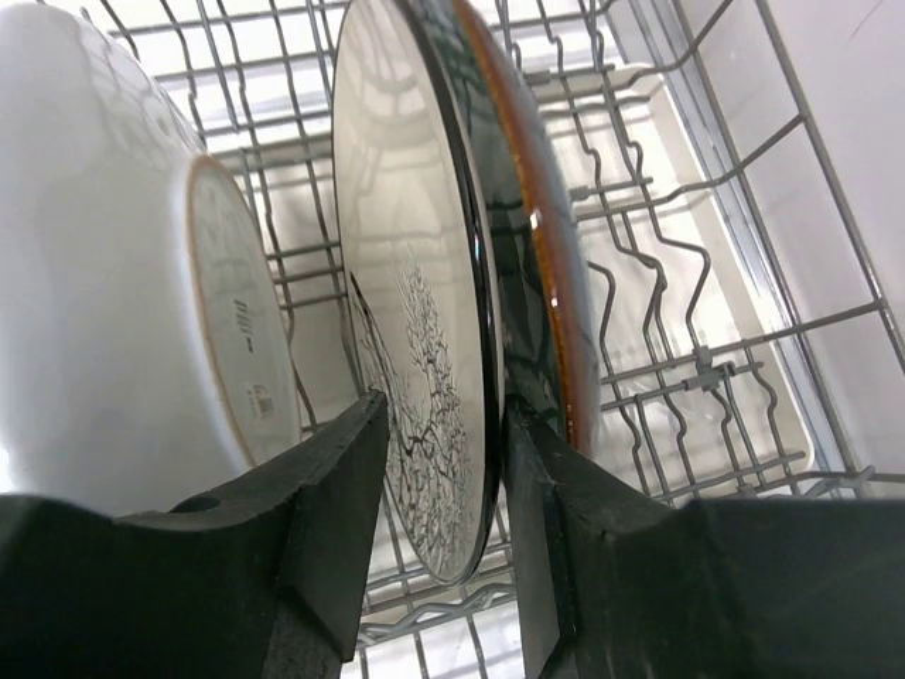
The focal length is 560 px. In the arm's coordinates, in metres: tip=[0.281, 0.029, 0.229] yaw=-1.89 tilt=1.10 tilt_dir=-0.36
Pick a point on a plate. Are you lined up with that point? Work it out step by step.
Plate: at (149, 389)
Going straight down, the gripper lands at: (438, 422)
Offset right in the picture ≈ -0.068 m
Offset up in the picture ≈ 0.002 m
Picture right, in the arm's axes = (cos(yaw), sin(yaw)) = (cos(-1.89), sin(-1.89)) = (-0.314, -0.949)
Picture up, in the arm's axes = (-sin(yaw), cos(yaw)) = (0.949, -0.314)
Move = offset right × picture right + offset up × picture up = -0.068 × (-0.314, -0.949) + 0.002 × (0.949, -0.314) = (0.023, 0.064) m
Goal = tip + move = (0.281, 0.029) + (0.023, 0.064) = (0.304, 0.093) m
Length of the move = √(0.023² + 0.064²) = 0.068 m
Lined up (within 0.02 m)? 0.068 ≥ 0.02, so no
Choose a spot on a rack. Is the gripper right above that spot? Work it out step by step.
Rack: at (243, 64)
Going straight down, the gripper lands at: (438, 422)
Offset right in the picture ≈ -0.123 m
Offset up in the picture ≈ 0.227 m
Picture right, in the arm's axes = (cos(yaw), sin(yaw)) = (cos(-1.89), sin(-1.89)) = (-0.314, -0.949)
Picture up, in the arm's axes = (-sin(yaw), cos(yaw)) = (0.949, -0.314)
Move = offset right × picture right + offset up × picture up = -0.123 × (-0.314, -0.949) + 0.227 × (0.949, -0.314) = (0.254, 0.045) m
Goal = tip + move = (0.281, 0.029) + (0.254, 0.045) = (0.535, 0.074) m
Length of the move = √(0.254² + 0.045²) = 0.258 m
Lined up (within 0.02 m)? 0.258 ≥ 0.02, so no
